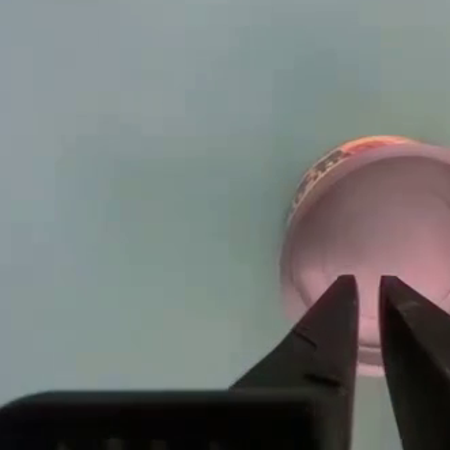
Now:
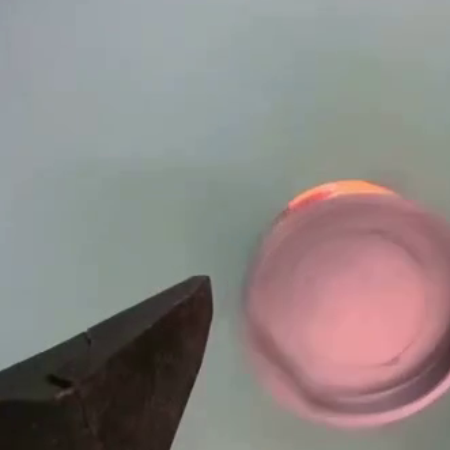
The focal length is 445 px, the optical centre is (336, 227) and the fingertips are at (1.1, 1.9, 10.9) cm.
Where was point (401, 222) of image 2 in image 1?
[445, 175]
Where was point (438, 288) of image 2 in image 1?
out of view
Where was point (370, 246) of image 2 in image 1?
[412, 198]
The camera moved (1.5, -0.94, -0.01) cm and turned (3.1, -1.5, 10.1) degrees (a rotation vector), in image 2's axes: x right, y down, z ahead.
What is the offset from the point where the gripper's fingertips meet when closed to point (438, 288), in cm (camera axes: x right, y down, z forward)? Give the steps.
Match in image 1: out of view, so can't triangulate
Depth ≈ 12.8 cm
Right of the camera = (x - centre x) · depth / focal length = (438 - 336) · 12.8 / 445 = 2.9 cm
Down from the camera = (y - centre y) · depth / focal length = (288 - 227) · 12.8 / 445 = 1.8 cm
From the fingertips = (right, down, depth) - fingertips = (2.9, 1.8, 12.8) - (1.1, 1.9, 10.9) = (1.8, -0.1, 1.9) cm
Would closing now pinch that exact spot? no
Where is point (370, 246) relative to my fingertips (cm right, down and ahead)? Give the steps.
Match in image 1: (412, 198)
Lens distortion: small
Without the rotation = (412, 198) rotated by (-3.1, 1.5, -10.1) degrees = (420, 208)
Parallax in x = 420 - 370 = 50 px
Pixels from centre = 420 - 336 = 84 px
Depth = (focal length · move right - pixels from centre · move ahead) / parallax = (445 · 1.5 - 84 · (-0.01)) / 50 = (667.5 - (-0.84)) / 50 = 668.34 / 50 = 13.4 cm
Right of the camera = (x - centre x) · depth / focal length = (370 - 336) · 13.4 / 445 = 1.0 cm
Down from the camera = (y - centre y) · depth / focal length = (246 - 227) · 13.4 / 445 = 0.6 cm
From the fingertips = (right, down, depth) - fingertips = (1.0, 0.6, 13.4) - (1.1, 1.9, 10.9) = (-0.1, -1.3, 2.5) cm
Would closing now pinch that exact spot? no
